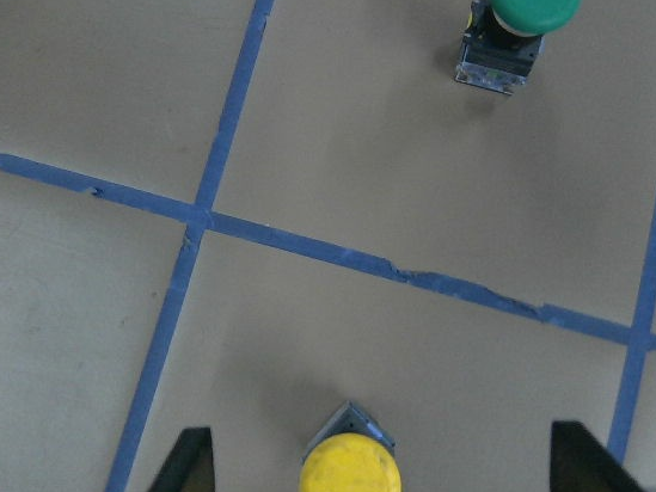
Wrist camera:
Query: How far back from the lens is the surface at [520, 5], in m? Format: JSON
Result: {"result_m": 0.223}
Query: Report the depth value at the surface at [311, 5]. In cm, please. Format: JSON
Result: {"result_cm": 30.7}
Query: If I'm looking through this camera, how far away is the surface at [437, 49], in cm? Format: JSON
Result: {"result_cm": 30.2}
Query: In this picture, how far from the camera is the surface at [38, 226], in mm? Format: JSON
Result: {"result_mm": 297}
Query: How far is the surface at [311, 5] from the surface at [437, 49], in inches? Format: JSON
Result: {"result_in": 2.9}
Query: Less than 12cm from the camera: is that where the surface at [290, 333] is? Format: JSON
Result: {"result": false}
